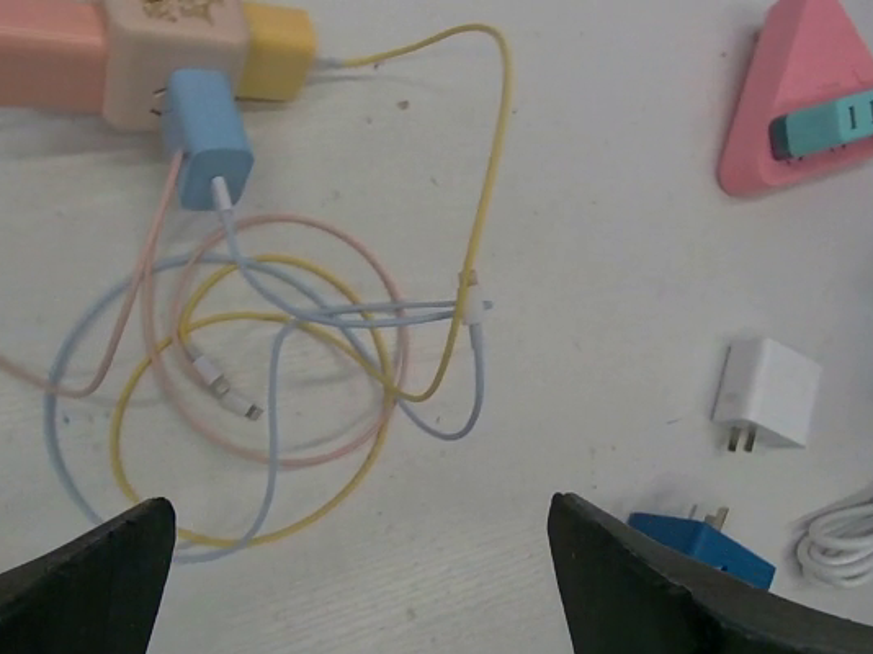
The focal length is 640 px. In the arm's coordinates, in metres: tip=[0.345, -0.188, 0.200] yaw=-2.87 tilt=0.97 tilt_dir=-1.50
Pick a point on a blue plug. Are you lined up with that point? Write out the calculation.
Blue plug: at (211, 147)
Spot straight below the gripper: (277, 479)
Gap right in the image ~ -0.038 m
Gap up in the image ~ 0.135 m
Image right, in the arm's axes = (cos(yaw), sin(yaw)) = (cos(-2.87), sin(-2.87)) = (-0.963, -0.268)
Image up, in the arm's axes = (-sin(yaw), cos(yaw)) = (0.268, -0.963)
Move = gap right * image right + gap up * image up = -0.038 * (-0.963, -0.268) + 0.135 * (0.268, -0.963) = (0.073, -0.120) m
Target = tip + move = (0.345, -0.188) + (0.073, -0.120) = (0.418, -0.308) m
Length of the move = sqrt(0.073**2 + (-0.120)**2) = 0.140 m
Lined up (within 0.02 m)? 0.140 >= 0.02, so no
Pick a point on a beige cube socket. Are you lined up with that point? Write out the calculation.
Beige cube socket: at (167, 58)
Spot straight below the gripper: (277, 479)
Gap right in the image ~ -0.057 m
Gap up in the image ~ 0.173 m
Image right, in the arm's axes = (cos(yaw), sin(yaw)) = (cos(-2.87), sin(-2.87)) = (-0.963, -0.268)
Image up, in the arm's axes = (-sin(yaw), cos(yaw)) = (0.268, -0.963)
Move = gap right * image right + gap up * image up = -0.057 * (-0.963, -0.268) + 0.173 * (0.268, -0.963) = (0.101, -0.151) m
Target = tip + move = (0.345, -0.188) + (0.101, -0.151) = (0.446, -0.339) m
Length of the move = sqrt(0.101**2 + (-0.151)**2) = 0.182 m
Lined up (within 0.02 m)? 0.182 >= 0.02, so no
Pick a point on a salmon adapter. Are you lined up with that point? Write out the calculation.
Salmon adapter: at (36, 51)
Spot straight below the gripper: (277, 479)
Gap right in the image ~ -0.104 m
Gap up in the image ~ 0.166 m
Image right, in the arm's axes = (cos(yaw), sin(yaw)) = (cos(-2.87), sin(-2.87)) = (-0.963, -0.268)
Image up, in the arm's axes = (-sin(yaw), cos(yaw)) = (0.268, -0.963)
Move = gap right * image right + gap up * image up = -0.104 * (-0.963, -0.268) + 0.166 * (0.268, -0.963) = (0.145, -0.132) m
Target = tip + move = (0.345, -0.188) + (0.145, -0.132) = (0.490, -0.320) m
Length of the move = sqrt(0.145**2 + (-0.132)**2) = 0.196 m
Lined up (within 0.02 m)? 0.196 >= 0.02, so no
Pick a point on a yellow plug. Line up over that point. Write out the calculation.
Yellow plug: at (277, 51)
Spot straight below the gripper: (277, 479)
Gap right in the image ~ -0.010 m
Gap up in the image ~ 0.202 m
Image right, in the arm's axes = (cos(yaw), sin(yaw)) = (cos(-2.87), sin(-2.87)) = (-0.963, -0.268)
Image up, in the arm's axes = (-sin(yaw), cos(yaw)) = (0.268, -0.963)
Move = gap right * image right + gap up * image up = -0.010 * (-0.963, -0.268) + 0.202 * (0.268, -0.963) = (0.064, -0.192) m
Target = tip + move = (0.345, -0.188) + (0.064, -0.192) = (0.409, -0.380) m
Length of the move = sqrt(0.064**2 + (-0.192)**2) = 0.202 m
Lined up before the move (within 0.02 m)? 0.202 >= 0.02, so no
